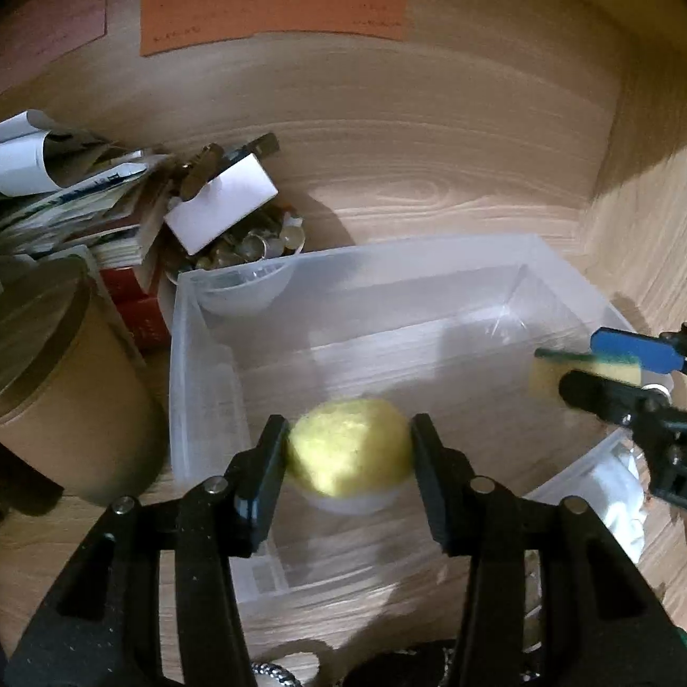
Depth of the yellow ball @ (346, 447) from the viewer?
About 0.090 m
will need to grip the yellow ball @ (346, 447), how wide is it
About 0.039 m
